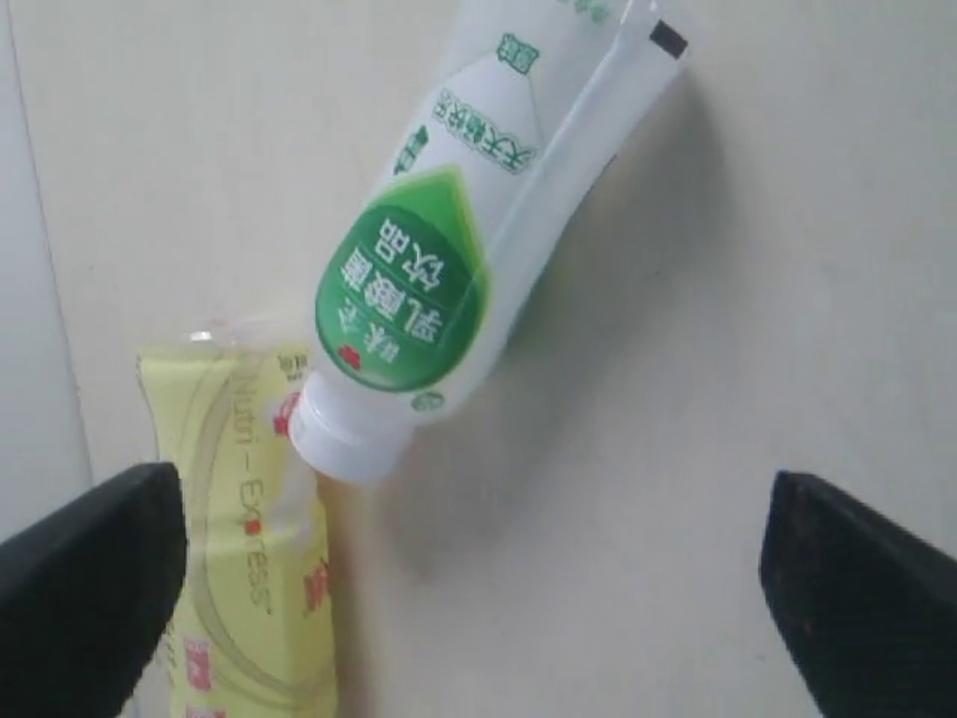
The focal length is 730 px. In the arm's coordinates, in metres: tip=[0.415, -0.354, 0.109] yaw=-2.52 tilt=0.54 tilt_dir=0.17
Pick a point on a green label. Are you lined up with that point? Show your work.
Green label: at (404, 290)
Spot straight below the gripper: (674, 379)
Offset right in the image ≈ -0.062 m
Offset up in the image ≈ 0.031 m
Image right, in the arm's axes = (cos(yaw), sin(yaw)) = (cos(-2.52), sin(-2.52)) = (-0.813, -0.582)
Image up, in the arm's axes = (-sin(yaw), cos(yaw)) = (0.582, -0.813)
Move = offset right × image right + offset up × image up = -0.062 × (-0.813, -0.582) + 0.031 × (0.582, -0.813) = (0.068, 0.011) m
Target = tip + move = (0.415, -0.354) + (0.068, 0.011) = (0.483, -0.343) m
Distance to move = √(0.068² + 0.011²) = 0.069 m
Lined up (within 0.02 m)? 0.069 ≥ 0.02, so no
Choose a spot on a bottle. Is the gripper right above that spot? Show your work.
Bottle: at (549, 81)
Spot straight below the gripper: (674, 379)
Offset right in the image ≈ -0.020 m
Offset up in the image ≈ 0.083 m
Image right, in the arm's axes = (cos(yaw), sin(yaw)) = (cos(-2.52), sin(-2.52)) = (-0.813, -0.582)
Image up, in the arm's axes = (-sin(yaw), cos(yaw)) = (0.582, -0.813)
Move = offset right × image right + offset up × image up = -0.020 × (-0.813, -0.582) + 0.083 × (0.582, -0.813) = (0.065, -0.056) m
Target = tip + move = (0.415, -0.354) + (0.065, -0.056) = (0.480, -0.410) m
Distance to move = √(0.065² + (-0.056)²) = 0.086 m
Lined up (within 0.02 m)? 0.086 ≥ 0.02, so no
